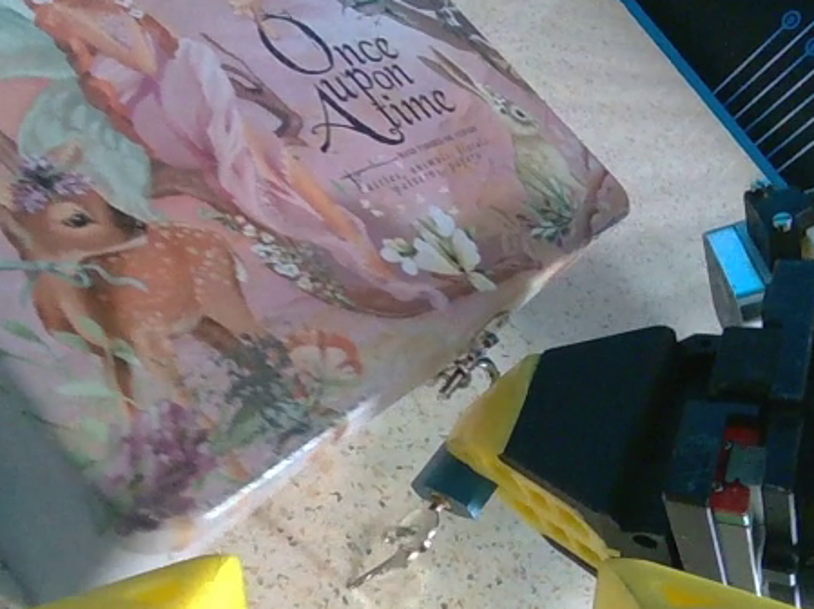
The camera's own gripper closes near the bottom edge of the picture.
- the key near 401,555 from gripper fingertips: 14.9cm
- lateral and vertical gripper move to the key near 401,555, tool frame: left by 0.6cm, down by 10.1cm
